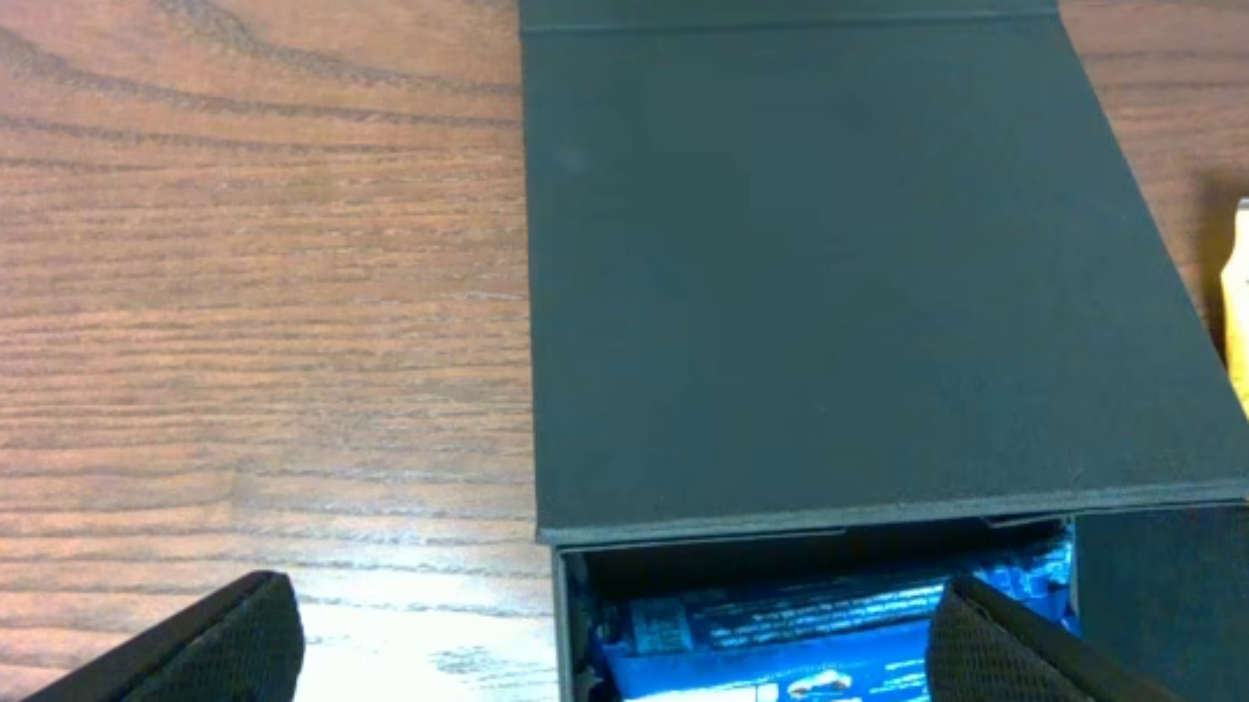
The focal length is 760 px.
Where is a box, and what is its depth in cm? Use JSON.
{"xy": [872, 351], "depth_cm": 21.5}
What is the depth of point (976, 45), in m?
0.27
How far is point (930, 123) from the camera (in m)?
0.25
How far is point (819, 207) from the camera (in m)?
0.24
